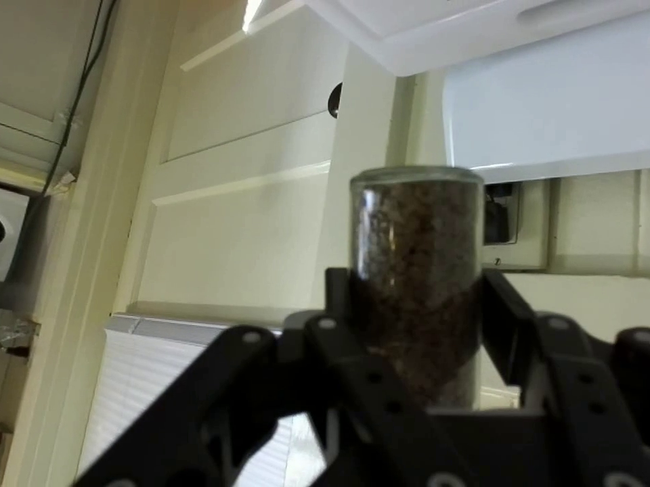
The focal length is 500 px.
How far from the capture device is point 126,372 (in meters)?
1.072

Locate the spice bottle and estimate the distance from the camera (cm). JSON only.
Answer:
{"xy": [418, 237], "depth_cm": 14.7}

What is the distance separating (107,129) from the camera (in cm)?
128.5

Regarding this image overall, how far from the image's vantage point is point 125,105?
131.7 cm

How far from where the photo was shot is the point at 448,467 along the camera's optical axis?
72mm

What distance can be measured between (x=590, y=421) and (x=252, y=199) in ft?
2.867

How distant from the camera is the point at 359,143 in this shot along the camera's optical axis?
55.6cm

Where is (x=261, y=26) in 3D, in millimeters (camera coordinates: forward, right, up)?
(1061, -137, 464)

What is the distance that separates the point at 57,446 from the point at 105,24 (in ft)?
3.697

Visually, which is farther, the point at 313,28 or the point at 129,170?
the point at 129,170

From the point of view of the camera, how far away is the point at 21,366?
1.290 m

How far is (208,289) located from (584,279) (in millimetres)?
733

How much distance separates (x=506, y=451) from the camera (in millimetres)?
86

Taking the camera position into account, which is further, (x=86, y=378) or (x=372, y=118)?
(x=86, y=378)

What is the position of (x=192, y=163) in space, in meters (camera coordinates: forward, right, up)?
(1.138, -0.304, 0.184)

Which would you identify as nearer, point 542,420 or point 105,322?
point 542,420

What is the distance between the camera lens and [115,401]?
42.61 inches

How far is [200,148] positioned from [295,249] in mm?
462
